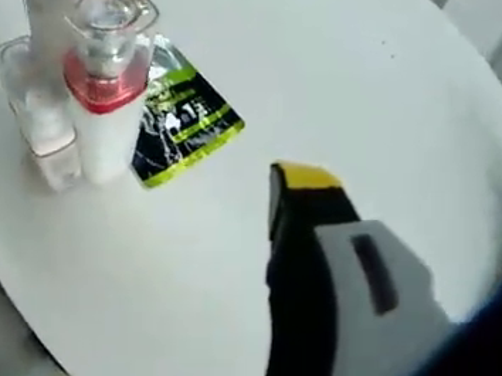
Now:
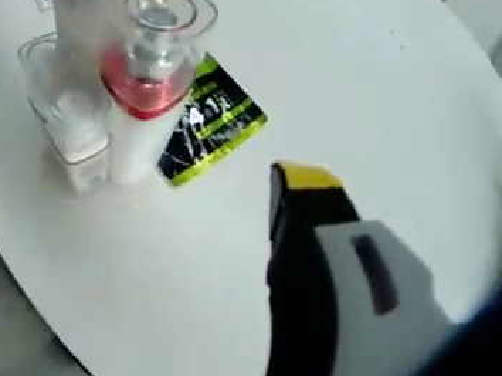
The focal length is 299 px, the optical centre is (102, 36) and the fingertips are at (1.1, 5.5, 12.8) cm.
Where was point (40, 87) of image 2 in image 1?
[12, 85]
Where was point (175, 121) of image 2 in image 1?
[144, 122]
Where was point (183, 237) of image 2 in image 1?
[156, 237]
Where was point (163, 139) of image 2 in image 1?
[132, 139]
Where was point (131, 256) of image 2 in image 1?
[103, 253]
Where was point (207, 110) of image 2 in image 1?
[184, 115]
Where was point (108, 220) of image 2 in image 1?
[83, 219]
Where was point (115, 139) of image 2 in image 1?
[81, 135]
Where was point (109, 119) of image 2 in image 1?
[72, 115]
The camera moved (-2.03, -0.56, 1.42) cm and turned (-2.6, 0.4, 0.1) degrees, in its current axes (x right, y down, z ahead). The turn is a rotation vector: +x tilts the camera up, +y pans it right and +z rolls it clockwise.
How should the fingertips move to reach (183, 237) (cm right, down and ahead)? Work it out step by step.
Same point in image 1: (156, 237)
Lens distortion: too large to triangulate
Depth by eye ≈ 17.9 cm
Right of the camera ≈ 6.0 cm
Down from the camera ≈ 14.9 cm
From the fingertips = (right, down, depth) - fingertips = (6.0, 14.9, 17.9) - (1.1, 5.5, 12.8) = (4.9, 9.4, 5.1) cm
Between the fingers? no
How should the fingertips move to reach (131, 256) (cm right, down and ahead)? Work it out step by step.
Same point in image 1: (103, 253)
Lens distortion: too large to triangulate
Depth by eye ≈ 17.1 cm
Right of the camera ≈ 2.1 cm
Down from the camera ≈ 15.7 cm
From the fingertips = (right, down, depth) - fingertips = (2.1, 15.7, 17.1) - (1.1, 5.5, 12.8) = (1.0, 10.2, 4.3) cm
Between the fingers? no
